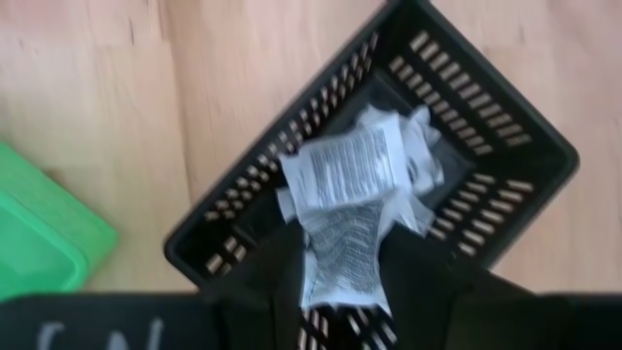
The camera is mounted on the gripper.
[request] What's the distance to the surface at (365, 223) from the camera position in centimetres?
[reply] about 10.6 cm
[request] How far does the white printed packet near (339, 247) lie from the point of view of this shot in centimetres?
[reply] about 10.9 cm
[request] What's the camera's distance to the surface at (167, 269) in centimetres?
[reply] about 18.0 cm
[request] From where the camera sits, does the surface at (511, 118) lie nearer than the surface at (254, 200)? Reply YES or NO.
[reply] YES
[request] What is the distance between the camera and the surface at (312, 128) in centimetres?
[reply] about 16.8 cm
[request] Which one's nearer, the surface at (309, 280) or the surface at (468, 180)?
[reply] the surface at (309, 280)
